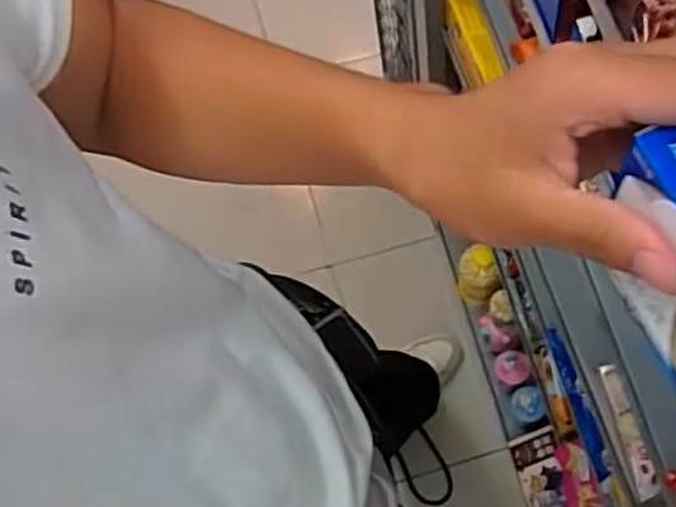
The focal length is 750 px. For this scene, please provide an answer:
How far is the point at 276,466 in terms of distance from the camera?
16.48 inches

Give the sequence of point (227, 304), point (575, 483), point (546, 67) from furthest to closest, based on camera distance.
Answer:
1. point (575, 483)
2. point (227, 304)
3. point (546, 67)

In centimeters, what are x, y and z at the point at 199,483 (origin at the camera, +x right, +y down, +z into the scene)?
(-6.3, 11.1, 36.3)

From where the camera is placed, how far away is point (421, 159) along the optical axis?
0.959 feet

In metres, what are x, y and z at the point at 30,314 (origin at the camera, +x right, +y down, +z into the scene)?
(-0.101, 0.023, 0.281)

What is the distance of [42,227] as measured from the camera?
29.6 centimetres

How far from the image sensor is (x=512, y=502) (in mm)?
1361

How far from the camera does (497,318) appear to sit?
52.98 inches

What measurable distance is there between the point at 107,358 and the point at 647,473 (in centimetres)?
63.6

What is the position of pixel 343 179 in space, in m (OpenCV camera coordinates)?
(0.006, -0.033, 0.369)

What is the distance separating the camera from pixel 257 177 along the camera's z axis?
420 mm

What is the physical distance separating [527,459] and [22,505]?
119.4cm

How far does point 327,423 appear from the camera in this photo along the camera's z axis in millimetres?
473

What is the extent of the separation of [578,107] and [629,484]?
659 mm

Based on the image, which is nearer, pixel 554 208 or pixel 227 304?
pixel 554 208

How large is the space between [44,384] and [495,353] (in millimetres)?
1190

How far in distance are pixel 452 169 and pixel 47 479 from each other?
18.0 centimetres

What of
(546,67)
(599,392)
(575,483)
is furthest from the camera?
(575,483)

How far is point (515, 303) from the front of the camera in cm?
124.5

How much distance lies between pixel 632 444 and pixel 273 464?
51.5cm

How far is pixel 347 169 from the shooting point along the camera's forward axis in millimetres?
350

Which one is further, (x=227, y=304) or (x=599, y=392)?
(x=599, y=392)
